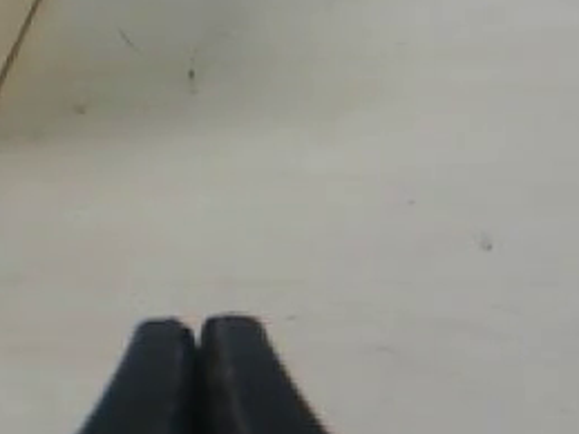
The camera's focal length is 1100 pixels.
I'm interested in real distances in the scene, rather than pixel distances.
What is the distance between the point at (171, 381) and the point at (566, 81), measured point to point? Reply in plain English. -> distance from the point at (171, 381) to the point at (566, 81) is roughly 0.434 metres
How much more distant than the point at (401, 390) is the point at (14, 23)? Reply in plain English. -> In this image, the point at (14, 23) is behind the point at (401, 390) by roughly 0.197 metres.
Give me the depth of the point at (423, 209). Reply in plain English. -> From the viewpoint of this photo, the point at (423, 209) is 0.441 metres away.
I'd like to know which is nearer the camera: the point at (437, 365) or the point at (566, 81). Reply in plain English. -> Between the point at (437, 365) and the point at (566, 81), the lens is nearest to the point at (437, 365).
